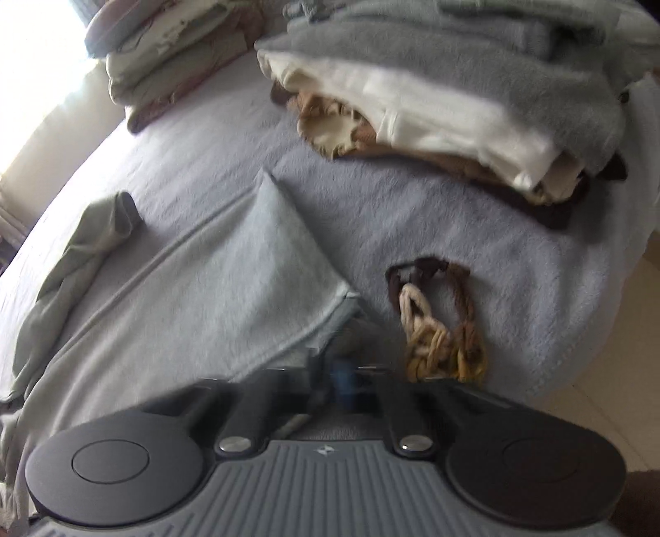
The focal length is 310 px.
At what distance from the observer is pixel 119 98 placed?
632 millimetres

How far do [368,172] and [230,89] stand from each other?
496 millimetres

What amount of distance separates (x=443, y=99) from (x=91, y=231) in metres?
0.434

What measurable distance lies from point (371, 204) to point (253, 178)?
5.80 inches

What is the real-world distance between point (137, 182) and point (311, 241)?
0.462 metres

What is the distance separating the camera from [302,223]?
225mm

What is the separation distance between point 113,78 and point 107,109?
1.780m

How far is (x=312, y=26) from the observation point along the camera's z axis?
19.5 cm

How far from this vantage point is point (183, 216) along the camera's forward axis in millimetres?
326

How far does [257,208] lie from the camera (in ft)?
0.846

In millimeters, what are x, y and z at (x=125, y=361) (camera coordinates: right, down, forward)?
(-190, 76, 239)

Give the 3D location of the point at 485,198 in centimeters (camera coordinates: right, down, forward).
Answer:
(10.5, -5.4, 17.8)

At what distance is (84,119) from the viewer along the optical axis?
1.616 m

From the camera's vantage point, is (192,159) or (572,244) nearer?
(572,244)

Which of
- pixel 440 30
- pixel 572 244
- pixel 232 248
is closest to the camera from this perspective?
pixel 440 30

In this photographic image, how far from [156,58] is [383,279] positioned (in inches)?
35.51

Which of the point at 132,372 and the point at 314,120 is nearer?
the point at 132,372

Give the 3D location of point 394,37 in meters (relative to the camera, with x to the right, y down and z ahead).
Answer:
(0.041, -0.142, 0.135)

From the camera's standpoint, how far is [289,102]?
337mm

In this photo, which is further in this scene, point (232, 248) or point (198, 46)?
point (198, 46)

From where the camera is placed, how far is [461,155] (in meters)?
0.148

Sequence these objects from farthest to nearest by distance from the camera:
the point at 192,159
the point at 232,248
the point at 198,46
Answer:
the point at 198,46 > the point at 192,159 > the point at 232,248

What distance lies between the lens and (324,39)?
18.5cm
